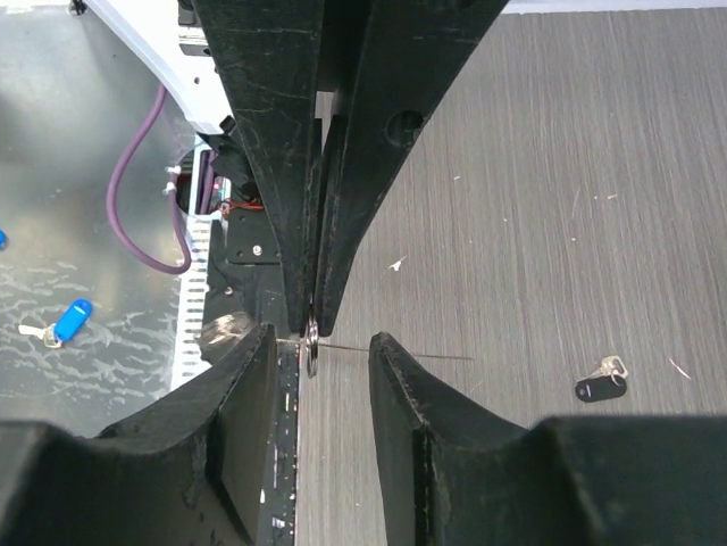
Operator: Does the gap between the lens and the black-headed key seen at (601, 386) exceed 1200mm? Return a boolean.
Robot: false
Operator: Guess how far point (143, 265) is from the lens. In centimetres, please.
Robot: 51.7cm
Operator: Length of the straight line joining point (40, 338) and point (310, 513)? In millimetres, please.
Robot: 333mm
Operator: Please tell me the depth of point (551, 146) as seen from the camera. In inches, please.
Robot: 22.1in
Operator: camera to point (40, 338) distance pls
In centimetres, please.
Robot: 49.2cm
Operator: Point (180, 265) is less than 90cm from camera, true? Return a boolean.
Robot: true
